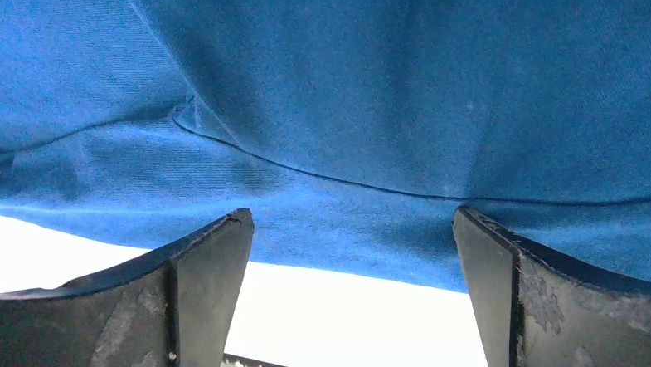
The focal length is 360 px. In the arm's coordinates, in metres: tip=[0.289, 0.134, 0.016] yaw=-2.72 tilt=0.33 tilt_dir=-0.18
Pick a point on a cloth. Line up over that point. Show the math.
Cloth: pixel (416, 77)
Where the gripper would land: (358, 201)
Offset right in the image ≈ 0.019 m
Offset up in the image ≈ 0.059 m
Image right, in the arm's axes = (cos(yaw), sin(yaw)) = (cos(-2.72), sin(-2.72)) = (-0.912, -0.409)
Image up, in the arm's axes = (-sin(yaw), cos(yaw)) = (0.409, -0.912)
Move = offset right × image right + offset up × image up = 0.019 × (-0.912, -0.409) + 0.059 × (0.409, -0.912) = (0.007, -0.062) m
New position = tip + move = (0.289, 0.134) + (0.007, -0.062) = (0.296, 0.072) m
Length of the move = √(0.007² + (-0.062)²) = 0.062 m
Lined up to begin with (within 0.02 m)? 0.062 ≥ 0.02, so no
